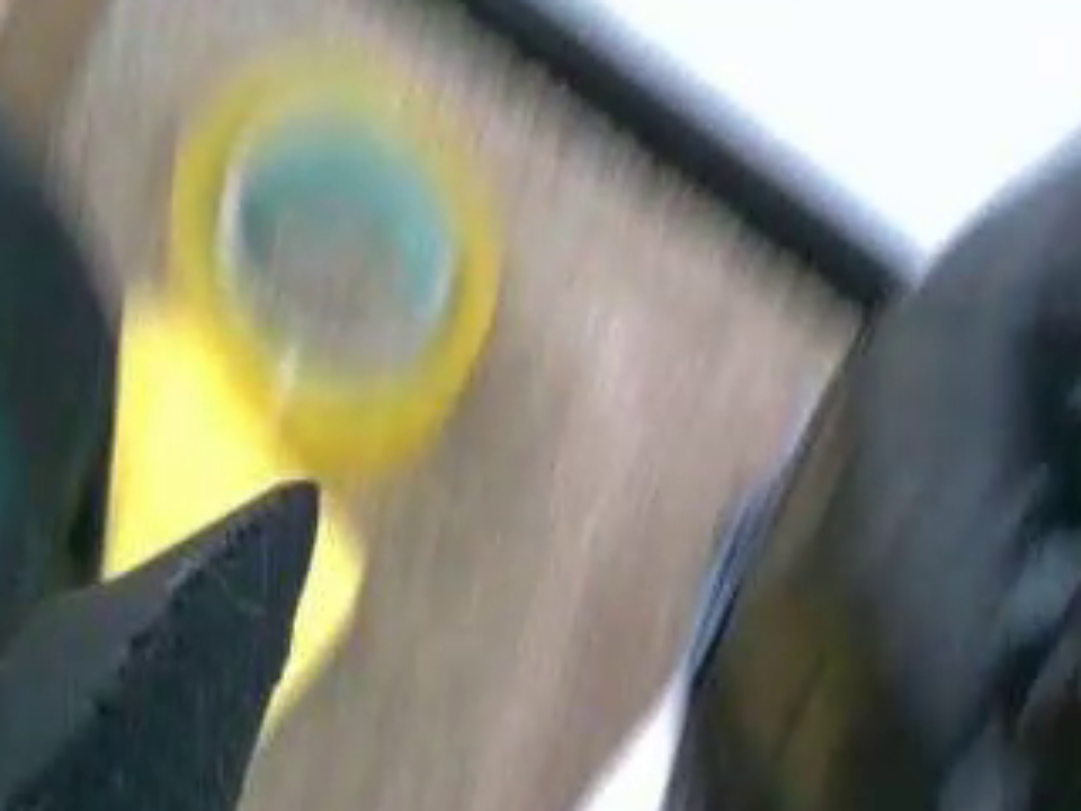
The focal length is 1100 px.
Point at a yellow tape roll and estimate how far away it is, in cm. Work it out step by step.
Pixel: (356, 424)
Edge pixels: (226, 339), (467, 164)
Span in pixels = sqrt((467 - 226)^2 + (339 - 164)^2) = 298 px
Physical span: about 11.1 cm
Depth = focal length * physical span / span in pixels = 1100 * 11.1 / 298 = 41.0 cm
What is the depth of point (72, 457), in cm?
31.8
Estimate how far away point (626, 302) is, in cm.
52.6
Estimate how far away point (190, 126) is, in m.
0.462
